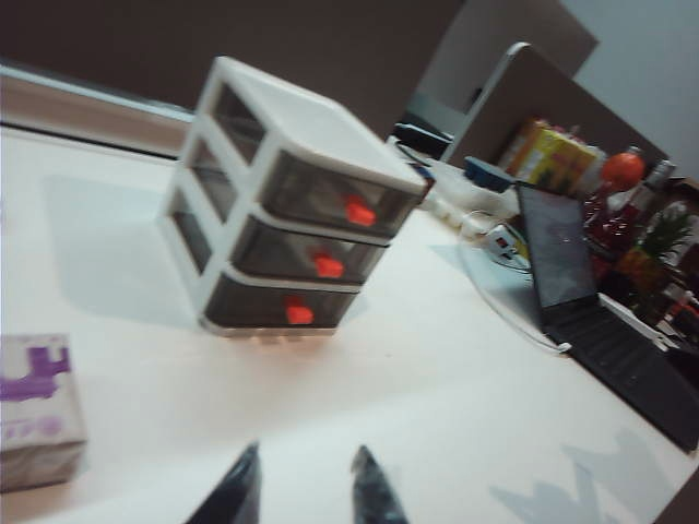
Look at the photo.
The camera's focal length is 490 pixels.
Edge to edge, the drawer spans 40 millimeters.
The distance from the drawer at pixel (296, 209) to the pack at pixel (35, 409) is 186 millimeters.
